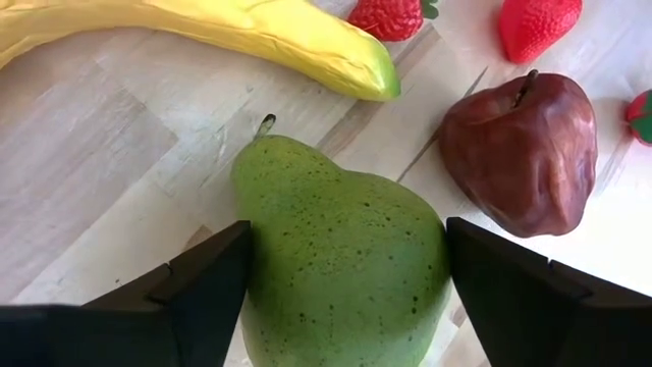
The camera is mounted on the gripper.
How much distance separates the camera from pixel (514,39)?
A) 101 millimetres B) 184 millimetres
B
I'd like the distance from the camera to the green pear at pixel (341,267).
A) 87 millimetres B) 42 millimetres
A
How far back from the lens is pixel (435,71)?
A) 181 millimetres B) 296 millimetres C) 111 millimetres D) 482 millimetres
A
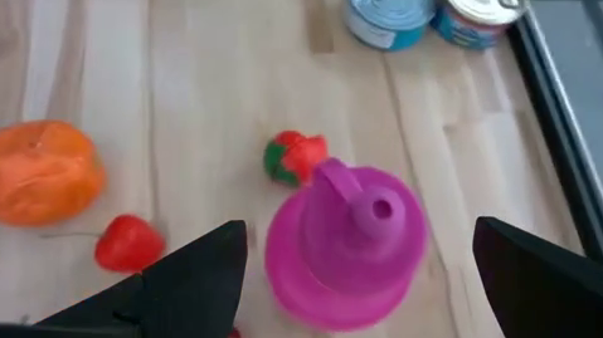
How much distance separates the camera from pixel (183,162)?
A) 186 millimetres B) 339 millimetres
B
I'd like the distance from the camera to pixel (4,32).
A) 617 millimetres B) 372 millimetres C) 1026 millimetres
B
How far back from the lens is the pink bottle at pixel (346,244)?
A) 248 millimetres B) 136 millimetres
B
